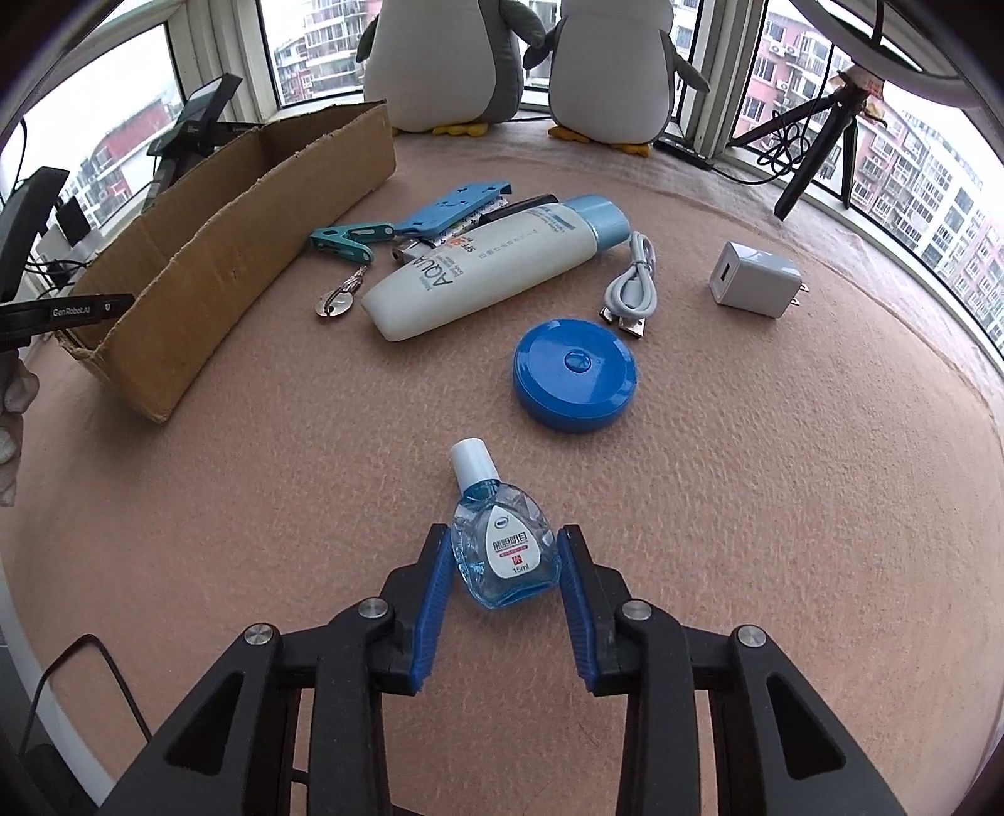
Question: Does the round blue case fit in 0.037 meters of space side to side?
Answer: nope

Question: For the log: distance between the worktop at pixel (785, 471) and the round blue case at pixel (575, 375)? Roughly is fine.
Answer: It's about 0.11 meters.

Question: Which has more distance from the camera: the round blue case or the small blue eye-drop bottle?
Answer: The round blue case.

